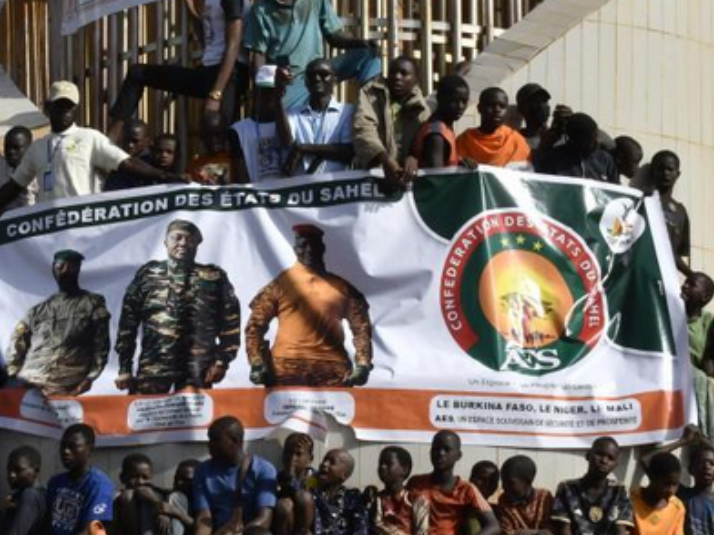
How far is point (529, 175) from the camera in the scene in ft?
48.7

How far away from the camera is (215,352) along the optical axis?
14.8 m

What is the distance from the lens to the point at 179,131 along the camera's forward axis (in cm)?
1681

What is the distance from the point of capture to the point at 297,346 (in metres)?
14.7

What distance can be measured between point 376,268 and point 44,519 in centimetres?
214

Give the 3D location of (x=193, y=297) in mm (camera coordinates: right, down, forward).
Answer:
(-852, 157, 14835)

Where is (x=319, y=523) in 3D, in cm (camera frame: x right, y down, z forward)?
(-18, 125, 1386)

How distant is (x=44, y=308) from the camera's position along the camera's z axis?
49.5ft

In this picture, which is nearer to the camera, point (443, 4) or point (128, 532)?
point (128, 532)

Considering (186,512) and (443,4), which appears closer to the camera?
(186,512)

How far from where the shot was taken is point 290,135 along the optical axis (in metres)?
15.1

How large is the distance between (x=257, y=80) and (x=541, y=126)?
1.58 m

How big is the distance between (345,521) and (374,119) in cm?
233

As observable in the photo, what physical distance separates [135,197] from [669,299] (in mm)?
2856

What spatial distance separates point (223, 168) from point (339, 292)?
1.15 m

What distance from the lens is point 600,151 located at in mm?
15405

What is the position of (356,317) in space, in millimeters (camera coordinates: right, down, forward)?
(-5, 259, 14690)

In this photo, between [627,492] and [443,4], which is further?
[443,4]

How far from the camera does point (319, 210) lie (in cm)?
1481

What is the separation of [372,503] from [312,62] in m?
2.59

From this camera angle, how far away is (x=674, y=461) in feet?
46.0
